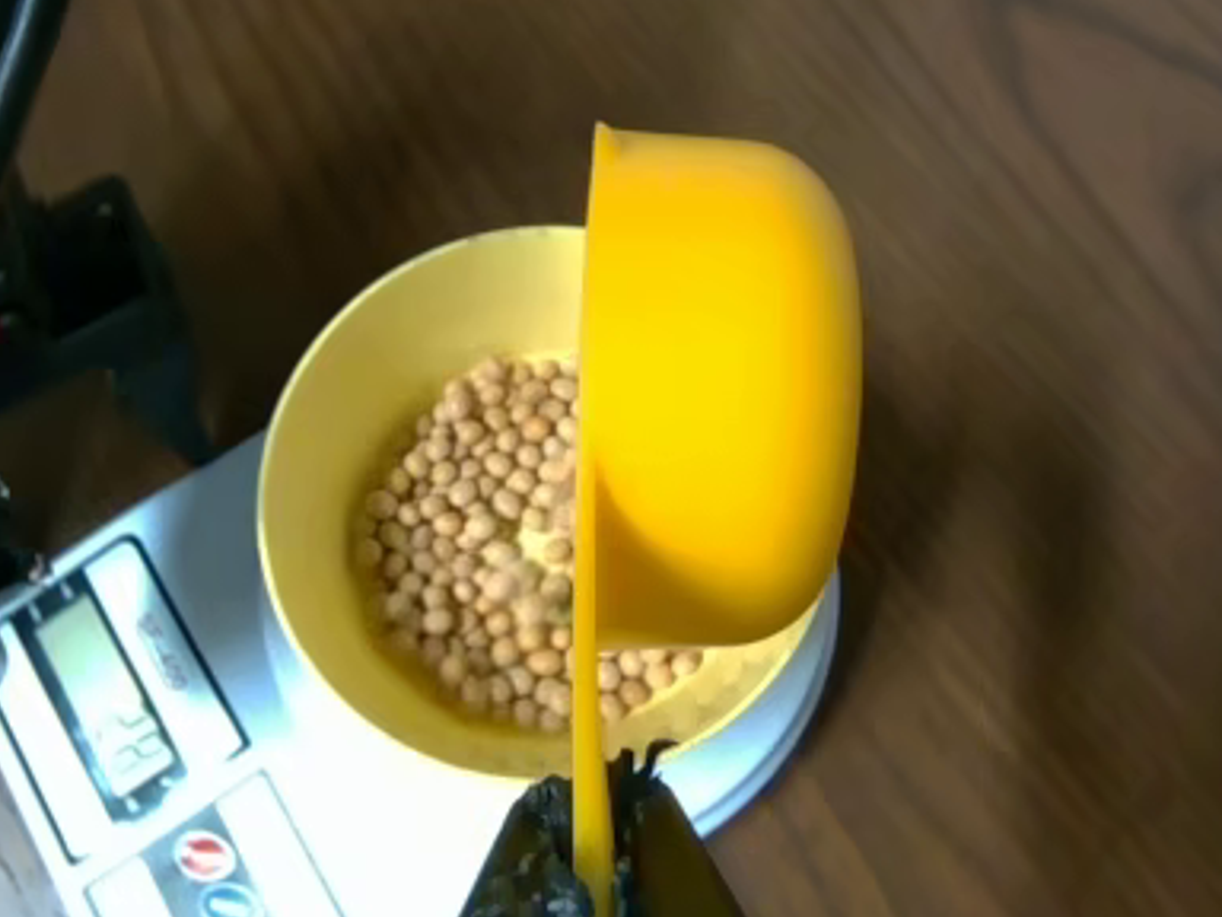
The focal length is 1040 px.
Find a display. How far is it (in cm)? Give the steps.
Pixel: (119, 733)
Endpoints: (55, 612), (146, 784)
Apparent size = sqrt((146 - 55)**2 + (784 - 612)**2) = 195 px
True size ~ 5.3 cm
Distance from the camera = focal length * true size / apparent size = 1040 * 5.3 / 195 = 28.3 cm
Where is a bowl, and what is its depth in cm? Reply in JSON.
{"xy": [482, 300], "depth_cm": 24.2}
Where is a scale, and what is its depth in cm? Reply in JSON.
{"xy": [262, 842], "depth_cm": 25.6}
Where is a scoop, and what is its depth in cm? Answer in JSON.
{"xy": [720, 291], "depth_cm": 10.0}
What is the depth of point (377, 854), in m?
0.252
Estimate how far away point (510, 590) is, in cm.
24.8
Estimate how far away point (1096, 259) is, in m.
0.316
